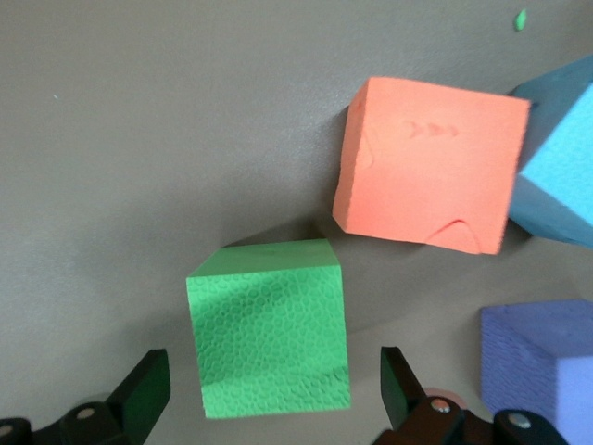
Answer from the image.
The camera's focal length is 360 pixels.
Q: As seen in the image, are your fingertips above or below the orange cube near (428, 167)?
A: below
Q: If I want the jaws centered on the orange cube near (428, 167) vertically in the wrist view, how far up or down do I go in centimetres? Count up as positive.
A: 8.4
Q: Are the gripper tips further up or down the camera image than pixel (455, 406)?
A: up
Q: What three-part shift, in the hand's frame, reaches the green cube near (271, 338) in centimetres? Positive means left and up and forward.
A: [0.0, 1.8, -2.3]
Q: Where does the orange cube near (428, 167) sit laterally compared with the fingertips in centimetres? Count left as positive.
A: -6.0
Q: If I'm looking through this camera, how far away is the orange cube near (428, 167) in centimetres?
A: 13.7
